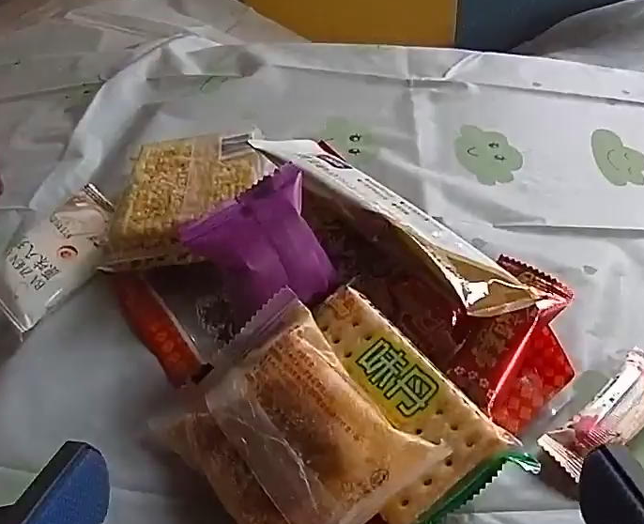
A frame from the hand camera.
A string stretched from the spot at pixel (328, 334) to the spot at pixel (176, 453) would measure 7.5 cm.
Relative to the camera, the spot at pixel (549, 421) sits at a depth of 21.6 cm.
The camera sees the spot at pixel (187, 446) at a depth of 20.2 cm.
Between the spot at pixel (176, 453) and the spot at pixel (381, 236), the one that comes first in depth is the spot at pixel (176, 453).
distance from the spot at pixel (187, 446) to the spot at pixel (549, 421) is roughly 14.3 cm
In the real scene, the spot at pixel (381, 236) and the spot at pixel (297, 511) are separated by 12.6 cm, point to point.
From the viewpoint of this photo, the spot at pixel (297, 511) is 16.3 cm away.
